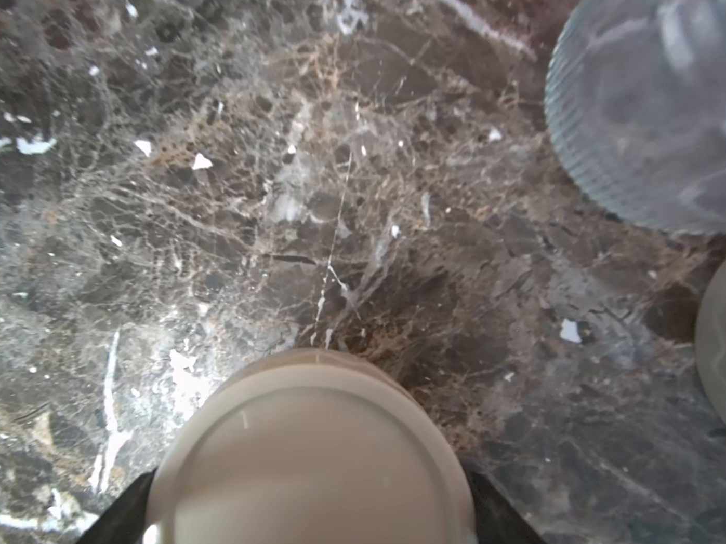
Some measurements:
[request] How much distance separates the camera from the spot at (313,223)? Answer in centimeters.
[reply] 13.6 cm
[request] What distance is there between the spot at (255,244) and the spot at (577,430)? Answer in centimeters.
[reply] 13.1 cm
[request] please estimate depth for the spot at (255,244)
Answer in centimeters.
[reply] 13.6 cm
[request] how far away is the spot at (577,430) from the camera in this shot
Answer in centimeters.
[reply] 13.1 cm
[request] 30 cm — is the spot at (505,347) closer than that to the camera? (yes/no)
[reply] yes
